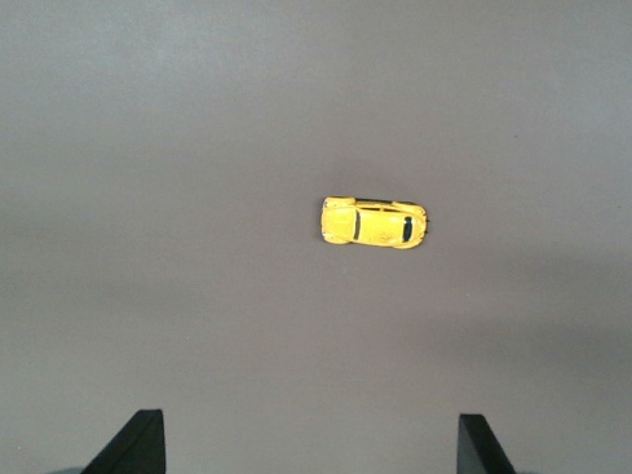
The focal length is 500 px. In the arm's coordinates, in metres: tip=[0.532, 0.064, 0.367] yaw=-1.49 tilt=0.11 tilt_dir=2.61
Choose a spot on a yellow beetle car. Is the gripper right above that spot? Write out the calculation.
Yellow beetle car: at (363, 221)
Where the gripper would land: (355, 232)
Gap right in the image ~ 0.008 m
Gap up in the image ~ 0.011 m
Image right, in the arm's axes = (cos(yaw), sin(yaw)) = (cos(-1.49), sin(-1.49)) = (0.081, -0.997)
Image up, in the arm's axes = (-sin(yaw), cos(yaw)) = (0.997, 0.081)
Move = gap right * image right + gap up * image up = 0.008 * (0.081, -0.997) + 0.011 * (0.997, 0.081) = (0.012, -0.007) m
Goal = tip + move = (0.532, 0.064) + (0.012, -0.007) = (0.544, 0.057) m
Length of the move = sqrt(0.012**2 + (-0.007)**2) = 0.014 m
Lined up (within 0.02 m)? 0.014 < 0.02, so yes
